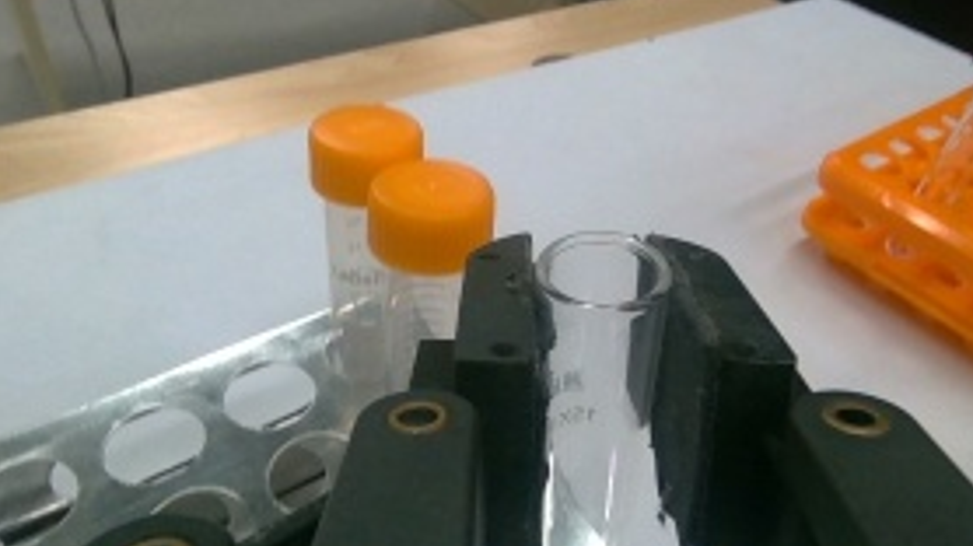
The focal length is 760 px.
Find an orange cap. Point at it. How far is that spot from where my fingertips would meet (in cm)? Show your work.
Where the fingertips would meet: at (578, 304), depth ~ 11.2 cm
Orange cap: at (365, 134), depth ~ 13.6 cm
Ahead = object depth - fingertip depth = 13.6 - 11.2 = 2.4 cm
Right of the fingertips ~ -3.6 cm
Down from the fingertips ~ -3.0 cm
Straight-line distance = sqrt(ahead**2 + right**2 + down**2) = sqrt(2.4**2 + (-3.6)**2 + (-3.0)**2) = 5.3 cm
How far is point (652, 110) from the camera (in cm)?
42.2
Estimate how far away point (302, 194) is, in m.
0.334
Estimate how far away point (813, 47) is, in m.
0.509
